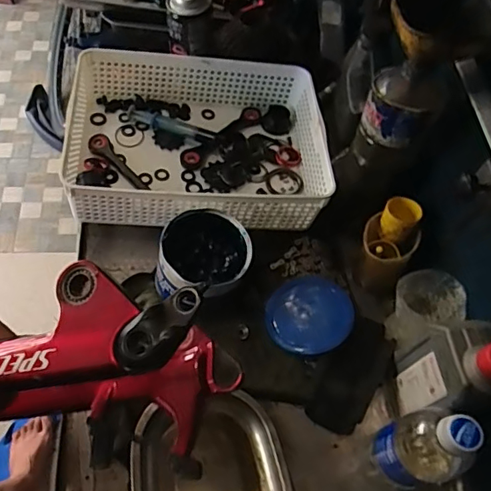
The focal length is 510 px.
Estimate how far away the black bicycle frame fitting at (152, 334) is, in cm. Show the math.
Endpoints: (198, 291), (122, 367)
True span ≈ 5.4 cm
Apparent span = √((198 − 122)² + (367 − 291)²) = 107 px
Depth = focal length × true span ÷ apparent span = 510 × 5.4 ÷ 107 = 25.7 cm
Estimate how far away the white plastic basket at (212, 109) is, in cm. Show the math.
Endpoints: (63, 135), (328, 151)
True span ≈ 35.8 cm
Apparent span = √((328 − 63)² + (151 − 135)²) = 265 px
Depth = focal length × true span ÷ apparent span = 510 × 35.8 ÷ 265 = 68.9 cm
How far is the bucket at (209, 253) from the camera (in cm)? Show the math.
Endpoints: (158, 253), (253, 253)
True span ≈ 11.4 cm
Apparent span = 253 − 158 = 95 px
Depth = focal length × true span ÷ apparent span = 510 × 11.4 ÷ 95 = 61.2 cm
